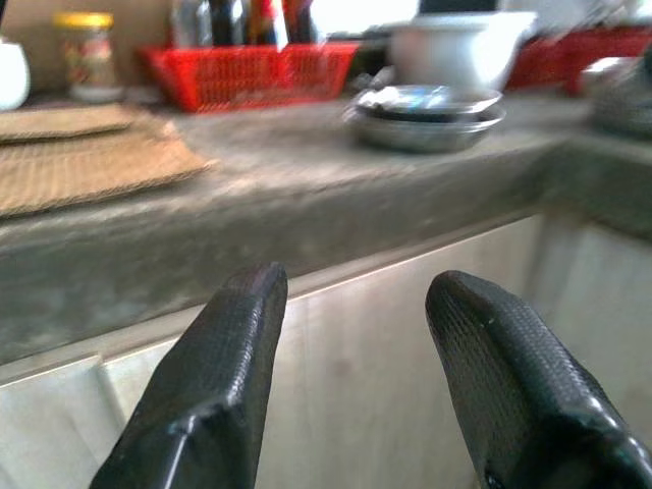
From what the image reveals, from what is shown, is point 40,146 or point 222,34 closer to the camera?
point 40,146

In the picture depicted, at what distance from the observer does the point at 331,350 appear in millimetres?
402

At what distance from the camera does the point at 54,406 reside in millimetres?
283

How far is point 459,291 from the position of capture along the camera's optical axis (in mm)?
88

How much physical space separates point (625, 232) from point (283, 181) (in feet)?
1.23

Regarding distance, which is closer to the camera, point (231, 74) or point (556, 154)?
point (556, 154)

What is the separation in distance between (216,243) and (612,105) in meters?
0.47

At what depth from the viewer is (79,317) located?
264 millimetres

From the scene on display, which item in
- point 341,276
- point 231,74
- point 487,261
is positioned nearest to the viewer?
point 341,276

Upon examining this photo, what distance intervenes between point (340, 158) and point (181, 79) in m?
0.30

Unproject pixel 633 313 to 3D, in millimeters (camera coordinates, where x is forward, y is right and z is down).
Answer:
(471, 347, 81)

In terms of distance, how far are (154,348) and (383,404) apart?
297 mm

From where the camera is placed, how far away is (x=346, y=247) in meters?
0.36

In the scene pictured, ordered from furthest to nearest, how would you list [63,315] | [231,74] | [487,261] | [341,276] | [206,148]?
[231,74] > [487,261] > [206,148] > [341,276] > [63,315]

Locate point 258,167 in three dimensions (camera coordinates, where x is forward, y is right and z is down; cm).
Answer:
(36.0, -6.2, -6.5)

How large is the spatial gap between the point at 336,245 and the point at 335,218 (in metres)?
0.03

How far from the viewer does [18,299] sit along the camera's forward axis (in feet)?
0.79

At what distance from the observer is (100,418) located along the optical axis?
11.98 inches

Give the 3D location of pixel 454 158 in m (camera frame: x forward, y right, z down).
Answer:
(0.391, 0.119, -0.080)

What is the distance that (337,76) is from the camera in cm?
67.5

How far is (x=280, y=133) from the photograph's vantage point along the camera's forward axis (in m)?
0.48

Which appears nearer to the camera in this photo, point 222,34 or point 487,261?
point 487,261

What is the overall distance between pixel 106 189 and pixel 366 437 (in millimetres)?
410
